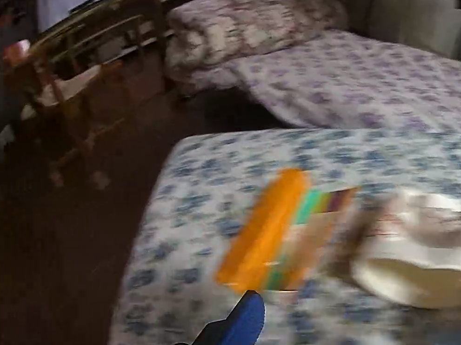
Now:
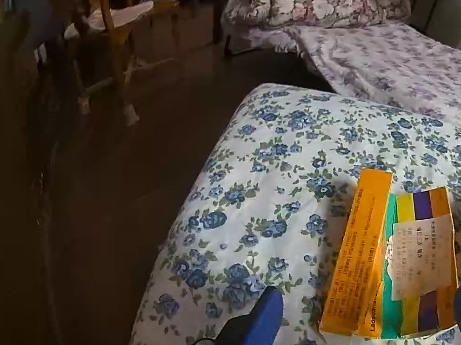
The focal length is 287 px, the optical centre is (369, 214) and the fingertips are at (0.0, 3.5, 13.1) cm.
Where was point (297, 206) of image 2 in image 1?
[209, 251]
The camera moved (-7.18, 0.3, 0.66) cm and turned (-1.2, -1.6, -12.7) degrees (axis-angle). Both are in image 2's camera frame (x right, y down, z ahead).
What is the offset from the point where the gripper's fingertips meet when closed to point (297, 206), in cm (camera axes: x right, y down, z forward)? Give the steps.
In image 1: (209, 251)
Lens distortion: too large to triangulate
Depth ≈ 19.3 cm
Right of the camera = (x - centre x) × depth / focal length = (297 - 369) × 19.3 / 287 = -4.8 cm
Down from the camera = (y - centre y) × depth / focal length = (206 - 214) × 19.3 / 287 = -0.5 cm
From the fingertips = (right, down, depth) - fingertips = (-4.8, -0.5, 19.3) - (0.0, 3.5, 13.1) = (-4.8, -4.0, 6.2) cm
If I closed now, would that point be between the fingertips? no
